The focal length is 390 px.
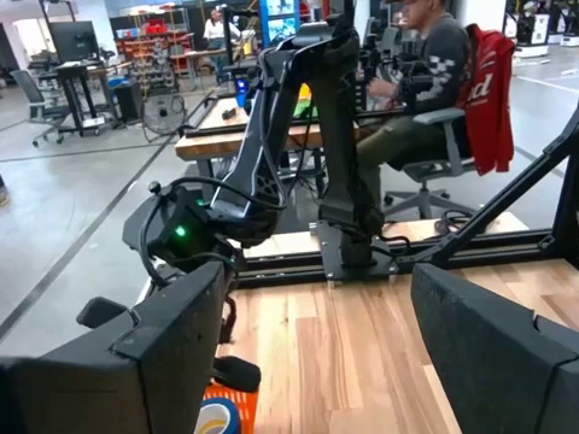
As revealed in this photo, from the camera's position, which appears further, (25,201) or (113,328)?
(25,201)

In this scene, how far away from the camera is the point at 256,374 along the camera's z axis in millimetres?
404

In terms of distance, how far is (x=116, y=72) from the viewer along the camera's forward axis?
515.7 centimetres

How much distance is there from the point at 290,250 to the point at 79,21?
537.6 centimetres

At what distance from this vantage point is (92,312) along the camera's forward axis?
0.360 meters

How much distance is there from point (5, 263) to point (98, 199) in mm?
1056

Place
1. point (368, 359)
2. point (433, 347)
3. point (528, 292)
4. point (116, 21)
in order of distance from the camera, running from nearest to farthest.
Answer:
point (433, 347) < point (368, 359) < point (528, 292) < point (116, 21)

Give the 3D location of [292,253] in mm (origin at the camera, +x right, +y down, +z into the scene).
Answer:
(6, 72, 769)

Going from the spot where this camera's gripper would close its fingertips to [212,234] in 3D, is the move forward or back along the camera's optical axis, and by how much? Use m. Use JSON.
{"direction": "forward", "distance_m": 0.304}

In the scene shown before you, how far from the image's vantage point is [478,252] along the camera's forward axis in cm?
72.3

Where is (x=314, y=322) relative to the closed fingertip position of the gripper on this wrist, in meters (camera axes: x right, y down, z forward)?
(0.030, 0.147, 0.509)

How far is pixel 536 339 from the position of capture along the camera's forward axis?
0.214 ft

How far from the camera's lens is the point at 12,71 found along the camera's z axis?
189.72 inches

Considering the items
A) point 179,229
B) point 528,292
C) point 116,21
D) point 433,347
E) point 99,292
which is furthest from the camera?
point 116,21

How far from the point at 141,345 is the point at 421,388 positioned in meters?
0.510

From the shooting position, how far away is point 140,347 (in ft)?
0.201

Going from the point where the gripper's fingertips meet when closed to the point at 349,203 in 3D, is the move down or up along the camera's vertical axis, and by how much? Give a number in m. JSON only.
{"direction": "up", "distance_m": 0.042}

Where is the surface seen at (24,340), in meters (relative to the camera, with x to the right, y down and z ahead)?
(-1.320, 0.617, 1.907)

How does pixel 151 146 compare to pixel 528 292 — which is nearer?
pixel 528 292

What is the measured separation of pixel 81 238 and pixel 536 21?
5.838 m

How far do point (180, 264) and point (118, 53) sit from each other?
17.810 ft

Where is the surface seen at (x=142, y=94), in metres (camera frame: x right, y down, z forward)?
(-1.939, -1.618, 5.138)

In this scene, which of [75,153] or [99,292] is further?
[75,153]

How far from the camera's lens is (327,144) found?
59.1 cm

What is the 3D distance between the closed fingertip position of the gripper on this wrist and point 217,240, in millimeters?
324

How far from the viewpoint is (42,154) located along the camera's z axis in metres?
4.983

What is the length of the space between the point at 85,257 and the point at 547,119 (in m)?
4.157
